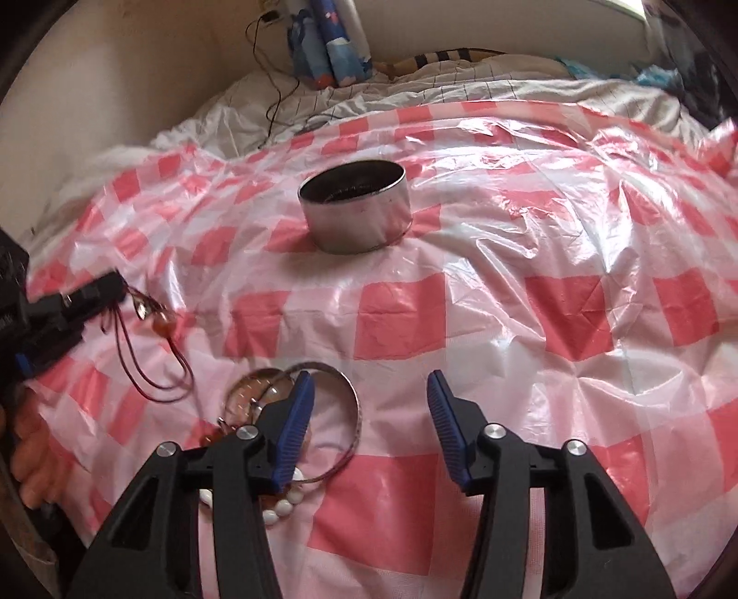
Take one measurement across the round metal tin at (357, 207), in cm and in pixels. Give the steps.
True size ~ 9.1 cm
Edges: (305, 220), (409, 195)
Apparent size = sqrt((409 - 305)**2 + (220 - 195)**2) = 107 px
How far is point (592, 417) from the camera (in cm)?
10.3
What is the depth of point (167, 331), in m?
0.149
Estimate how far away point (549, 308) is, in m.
0.145
